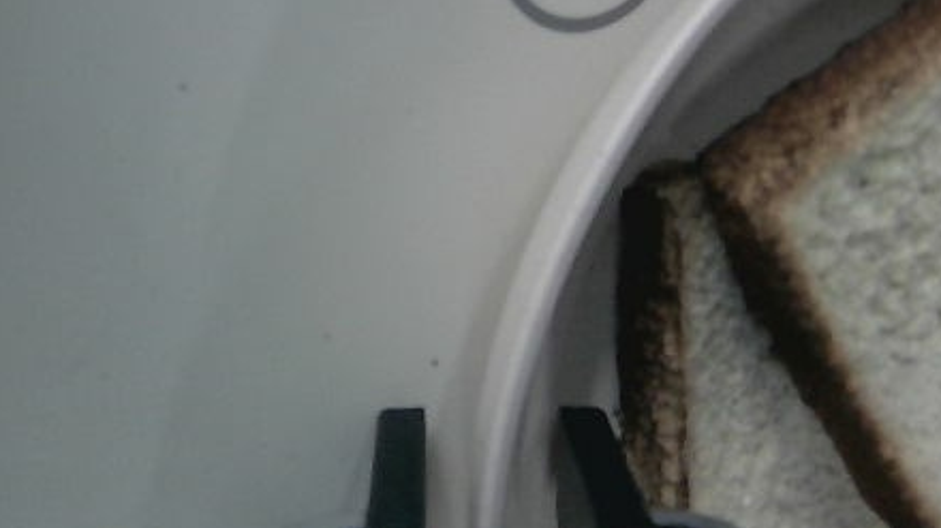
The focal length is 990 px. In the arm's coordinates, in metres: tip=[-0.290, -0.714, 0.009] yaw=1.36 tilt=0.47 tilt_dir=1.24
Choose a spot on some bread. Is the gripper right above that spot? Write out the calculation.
Bread: pixel (901, 202)
Where the gripper would land: (487, 474)
Offset right in the image ~ 0.046 m
Offset up in the image ~ 0.048 m
Image right, in the arm's axes = (cos(yaw), sin(yaw)) = (cos(1.36), sin(1.36)) = (0.209, 0.978)
Image up, in the arm's axes = (-sin(yaw), cos(yaw)) = (-0.978, 0.209)
Move = offset right * image right + offset up * image up = 0.046 * (0.209, 0.978) + 0.048 * (-0.978, 0.209) = (-0.037, 0.055) m
Target = tip + move = (-0.290, -0.714) + (-0.037, 0.055) = (-0.327, -0.659) m
Distance to move = sqrt((-0.037)**2 + 0.055**2) = 0.066 m
Lined up (within 0.02 m)? 0.066 >= 0.02, so no
